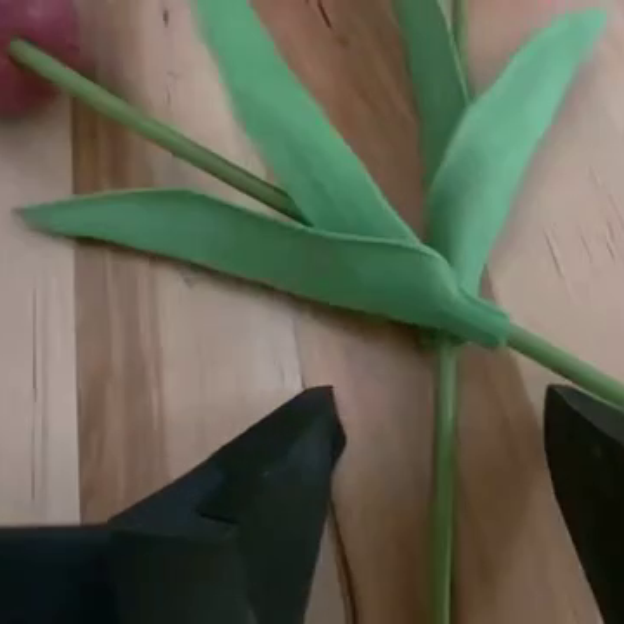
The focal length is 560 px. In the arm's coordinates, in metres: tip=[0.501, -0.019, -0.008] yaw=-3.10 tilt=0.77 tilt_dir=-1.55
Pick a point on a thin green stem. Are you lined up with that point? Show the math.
Thin green stem: at (446, 435)
Going straight down, the gripper lands at: (450, 409)
Error right in the picture ≈ -0.001 m
Error up in the picture ≈ -0.005 m
Picture right, in the arm's axes = (cos(yaw), sin(yaw)) = (cos(-3.10), sin(-3.10)) = (-0.999, -0.042)
Picture up, in the arm's axes = (-sin(yaw), cos(yaw)) = (0.042, -0.999)
Move = error right * picture right + error up * picture up = -0.001 * (-0.999, -0.042) + (-0.005) * (0.042, -0.999) = (0.001, 0.005) m
Goal = tip + move = (0.501, -0.019) + (0.001, 0.005) = (0.502, -0.014) m
Length of the move = sqrt(0.001^2 + 0.005^2) = 0.005 m
Lined up (within 0.02 m)? 0.005 < 0.02, so yes
